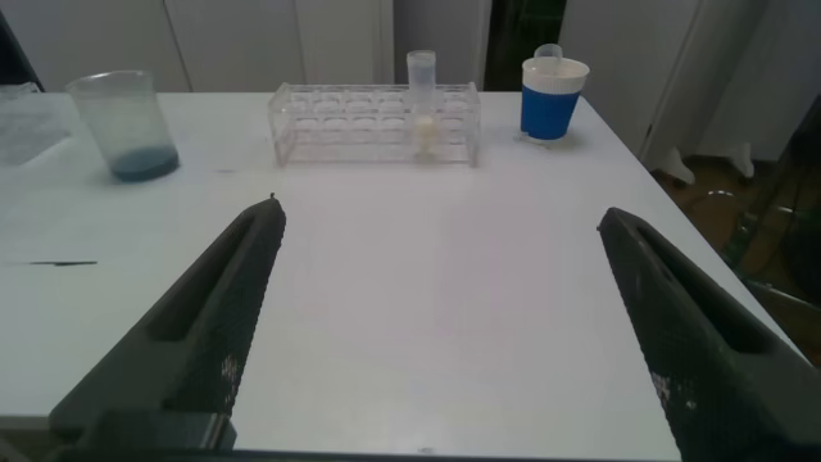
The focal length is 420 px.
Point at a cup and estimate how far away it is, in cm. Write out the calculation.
Pixel: (112, 95)
Edge pixels: (106, 74), (142, 179)
Span in pixels = √((142 − 106)² + (179 − 74)²) = 111 px
Physical span ≈ 11.8 cm
Distance = focal length × physical span ÷ span in pixels = 420 × 11.8 ÷ 111 = 44.6 cm
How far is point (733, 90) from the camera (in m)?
1.66
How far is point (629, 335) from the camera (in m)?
0.30
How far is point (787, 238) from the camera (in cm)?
127.5
